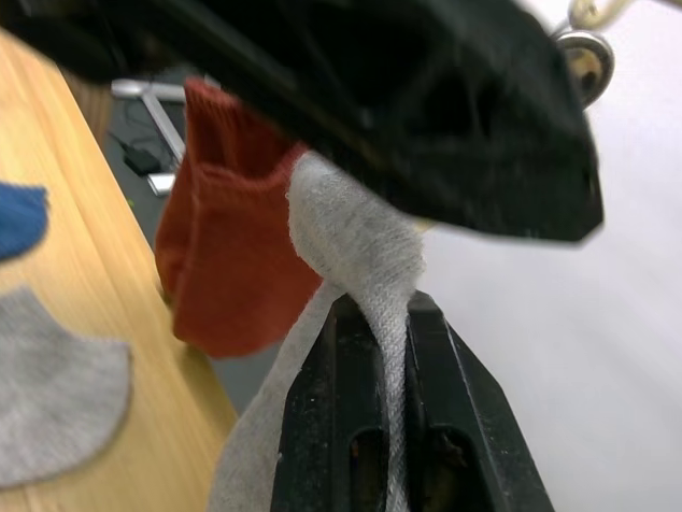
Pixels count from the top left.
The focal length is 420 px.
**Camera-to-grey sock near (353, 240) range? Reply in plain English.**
0.074 meters, roughly.

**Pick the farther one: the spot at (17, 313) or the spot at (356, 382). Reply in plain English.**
The spot at (17, 313) is the more distant one.

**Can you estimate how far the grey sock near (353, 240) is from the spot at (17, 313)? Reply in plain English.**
0.245 meters

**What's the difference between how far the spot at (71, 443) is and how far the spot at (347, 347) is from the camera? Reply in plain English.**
Around 0.141 meters, I think.

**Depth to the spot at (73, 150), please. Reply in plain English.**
It's roughly 0.335 meters from the lens.

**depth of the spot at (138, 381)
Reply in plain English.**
Somewhere near 0.243 meters.

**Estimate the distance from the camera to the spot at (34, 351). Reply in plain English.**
Around 0.225 meters.

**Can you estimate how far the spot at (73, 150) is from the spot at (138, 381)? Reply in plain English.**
0.208 meters

